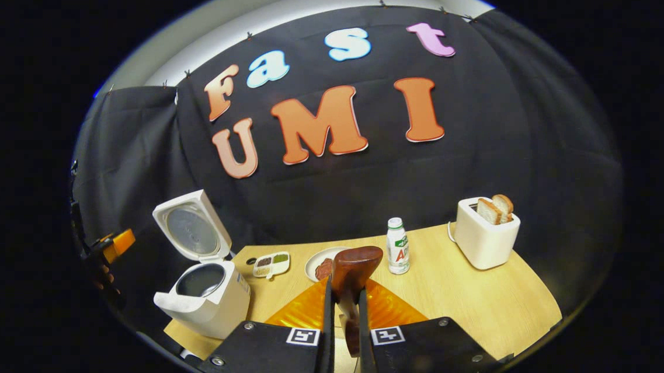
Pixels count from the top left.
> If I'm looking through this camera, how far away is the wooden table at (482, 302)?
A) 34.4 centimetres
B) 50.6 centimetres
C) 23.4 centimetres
C
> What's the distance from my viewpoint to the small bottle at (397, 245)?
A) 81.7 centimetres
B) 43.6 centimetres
B
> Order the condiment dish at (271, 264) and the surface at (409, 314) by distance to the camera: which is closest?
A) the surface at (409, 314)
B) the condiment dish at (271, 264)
A
